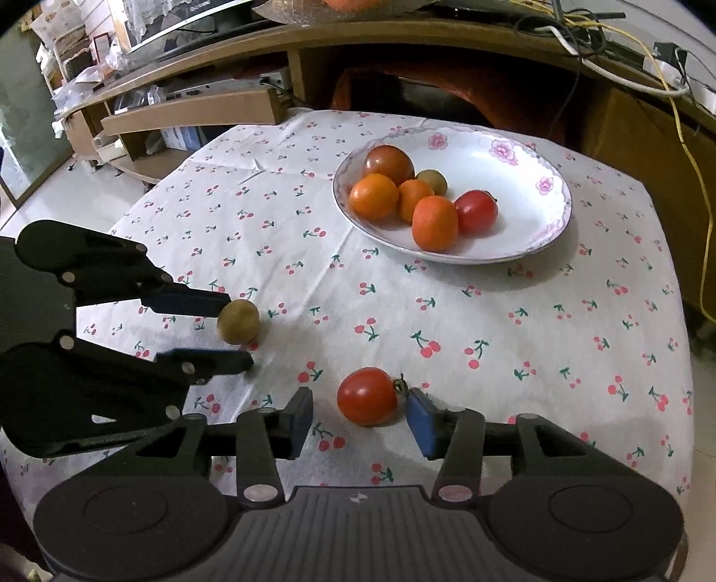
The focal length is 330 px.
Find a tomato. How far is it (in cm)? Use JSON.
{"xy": [368, 396], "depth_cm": 13.9}
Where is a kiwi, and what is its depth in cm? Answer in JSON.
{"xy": [238, 321], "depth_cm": 18.8}
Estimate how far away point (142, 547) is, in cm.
3.4
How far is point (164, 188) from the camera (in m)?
0.341
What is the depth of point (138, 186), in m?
0.948
